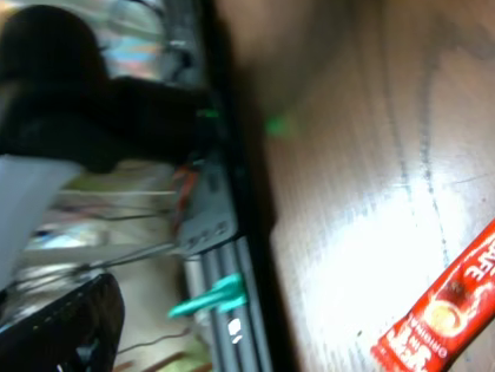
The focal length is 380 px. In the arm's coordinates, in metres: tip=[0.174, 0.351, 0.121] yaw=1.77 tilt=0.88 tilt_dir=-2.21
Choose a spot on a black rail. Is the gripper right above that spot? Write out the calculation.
Black rail: pixel (245, 183)
Going straight down, the gripper lands at: (464, 264)
Offset right in the image ≈ -0.161 m
Offset up in the image ≈ 0.052 m
Image right, in the arm's axes = (cos(yaw), sin(yaw)) = (cos(1.77), sin(1.77)) = (-0.198, 0.980)
Image up, in the arm's axes = (-sin(yaw), cos(yaw)) = (-0.980, -0.198)
Move = offset right × image right + offset up × image up = -0.161 × (-0.198, 0.980) + 0.052 × (-0.980, -0.198) = (-0.019, -0.168) m
Goal = tip + move = (0.174, 0.351) + (-0.019, -0.168) = (0.155, 0.183) m
Distance to move = √((-0.019)² + (-0.168)²) = 0.169 m
Lined up (within 0.02 m)? 0.169 ≥ 0.02, so no
